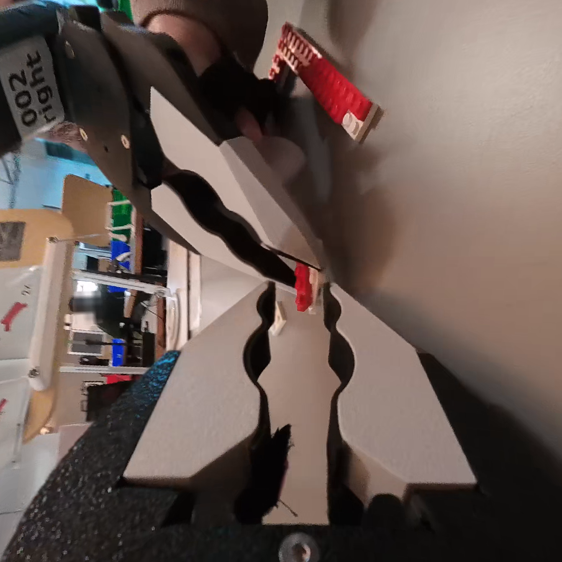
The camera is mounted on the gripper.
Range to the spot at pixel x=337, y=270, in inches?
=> 6.6 in from the camera.
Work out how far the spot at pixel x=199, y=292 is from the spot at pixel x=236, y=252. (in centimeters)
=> I'd say 26.6 cm.
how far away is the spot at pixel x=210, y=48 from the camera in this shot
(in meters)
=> About 0.190 m.
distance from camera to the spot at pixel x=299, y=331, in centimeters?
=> Looks like 19.4 cm.
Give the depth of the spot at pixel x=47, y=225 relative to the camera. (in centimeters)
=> Looks like 51.7 cm.
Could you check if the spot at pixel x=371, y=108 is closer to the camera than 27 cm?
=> yes
